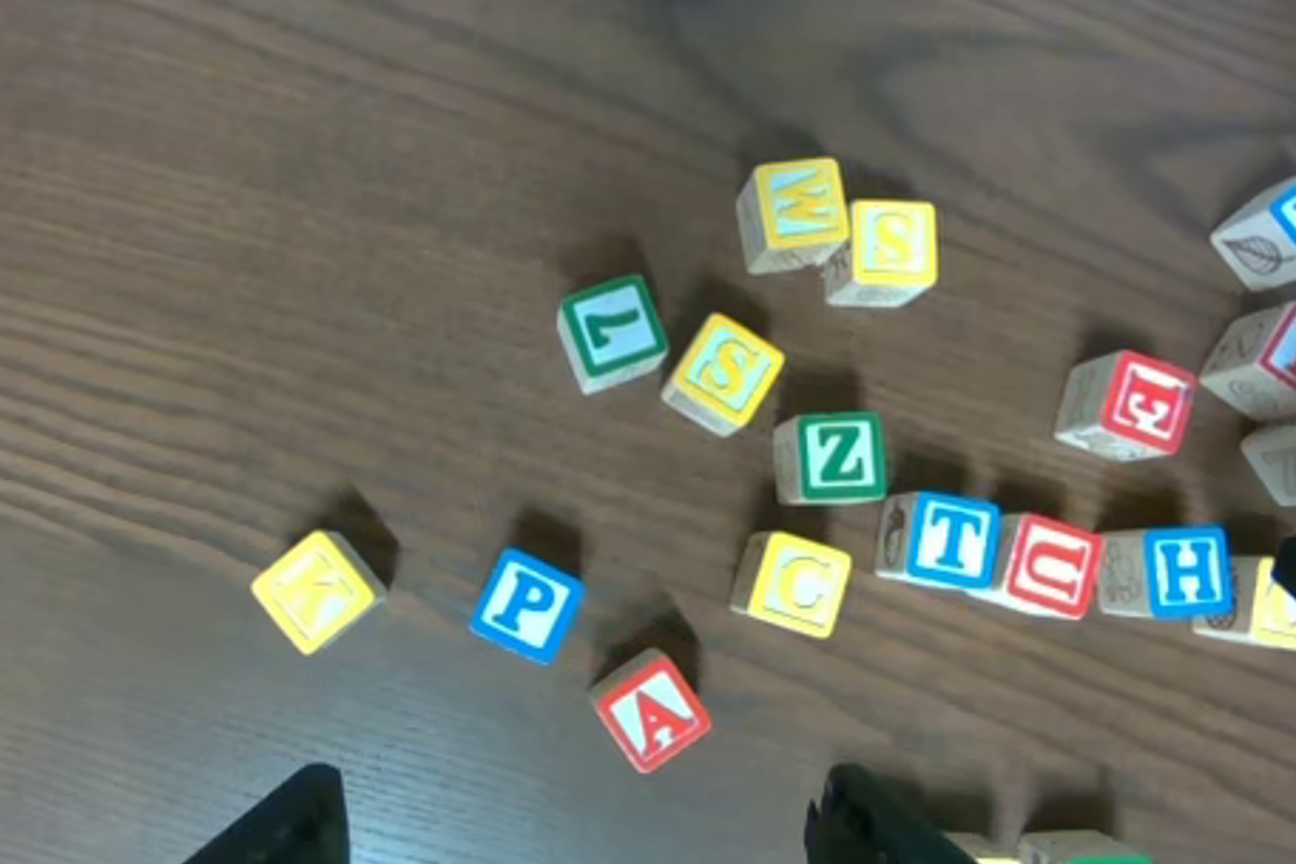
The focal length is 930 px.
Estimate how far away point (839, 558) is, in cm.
31.3
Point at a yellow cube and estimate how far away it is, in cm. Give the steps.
Position in the image: (316, 589)
Edges: (275, 624), (356, 558)
Apparent size = sqrt((356 - 275)^2 + (624 - 558)^2) = 104 px
Physical size ≈ 3.4 cm
Distance = focal length * physical size / apparent size = 930 * 3.4 / 104 = 30.4 cm
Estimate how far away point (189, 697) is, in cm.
32.9
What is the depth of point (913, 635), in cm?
34.3
